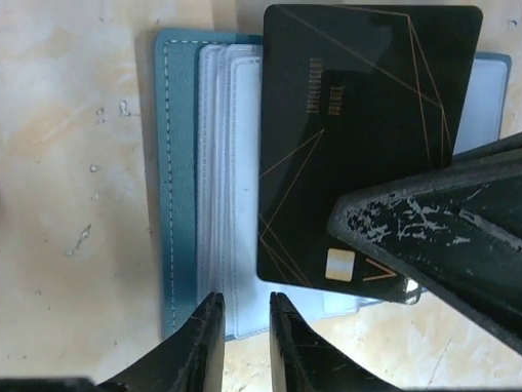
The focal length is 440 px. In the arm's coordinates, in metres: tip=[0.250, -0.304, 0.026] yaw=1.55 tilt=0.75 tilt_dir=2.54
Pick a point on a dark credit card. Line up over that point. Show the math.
Dark credit card: at (367, 66)
Going straight down, the gripper lands at: (233, 293)
Error right in the image ≈ 0.021 m
Error up in the image ≈ 0.073 m
Image right, in the arm's axes = (cos(yaw), sin(yaw)) = (cos(1.55), sin(1.55)) = (0.021, 1.000)
Image up, in the arm's axes = (-sin(yaw), cos(yaw)) = (-1.000, 0.021)
Move = error right · image right + error up · image up = 0.021 · (0.021, 1.000) + 0.073 · (-1.000, 0.021) = (-0.073, 0.023) m
Goal = tip + move = (0.250, -0.304) + (-0.073, 0.023) = (0.177, -0.281) m
Distance to move = √((-0.073)² + 0.023²) = 0.077 m
Lined up before moving (within 0.02 m)? 0.077 ≥ 0.02, so no
